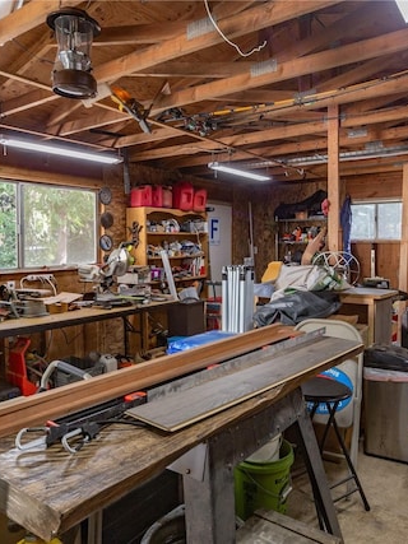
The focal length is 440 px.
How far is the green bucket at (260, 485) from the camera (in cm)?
214.8
